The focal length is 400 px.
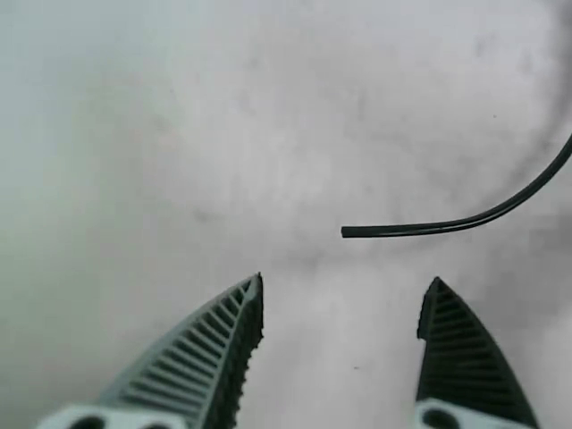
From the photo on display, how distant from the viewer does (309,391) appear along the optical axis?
15.4 cm

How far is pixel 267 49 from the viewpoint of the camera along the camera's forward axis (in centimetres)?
18.0

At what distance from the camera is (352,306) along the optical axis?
0.519 ft

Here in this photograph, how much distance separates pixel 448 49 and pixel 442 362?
13.7 centimetres

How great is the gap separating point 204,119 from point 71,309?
0.320 feet

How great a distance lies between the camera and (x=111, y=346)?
6.47 inches

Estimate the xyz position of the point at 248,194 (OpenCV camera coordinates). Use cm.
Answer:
(-1.6, -0.8, 17.0)

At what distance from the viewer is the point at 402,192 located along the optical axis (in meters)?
0.164

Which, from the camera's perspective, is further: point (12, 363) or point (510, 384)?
point (12, 363)

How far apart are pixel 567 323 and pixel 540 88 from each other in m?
0.097

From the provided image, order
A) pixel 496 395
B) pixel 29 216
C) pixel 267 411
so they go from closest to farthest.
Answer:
1. pixel 496 395
2. pixel 267 411
3. pixel 29 216

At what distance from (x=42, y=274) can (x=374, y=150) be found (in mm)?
150

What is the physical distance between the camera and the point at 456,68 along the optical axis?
175 millimetres

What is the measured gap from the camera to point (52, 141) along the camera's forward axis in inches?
7.21

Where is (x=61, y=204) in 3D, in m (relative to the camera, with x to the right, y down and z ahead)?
(-0.098, -0.004, 0.177)

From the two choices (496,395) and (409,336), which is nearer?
(496,395)

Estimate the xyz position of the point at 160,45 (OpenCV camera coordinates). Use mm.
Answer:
(-58, -77, 186)

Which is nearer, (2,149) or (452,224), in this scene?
(452,224)

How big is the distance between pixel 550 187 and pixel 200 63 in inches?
6.18

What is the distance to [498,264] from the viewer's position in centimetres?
16.1

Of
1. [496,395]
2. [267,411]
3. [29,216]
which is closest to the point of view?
[496,395]

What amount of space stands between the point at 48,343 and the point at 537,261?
0.201m

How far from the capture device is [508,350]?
0.510 feet
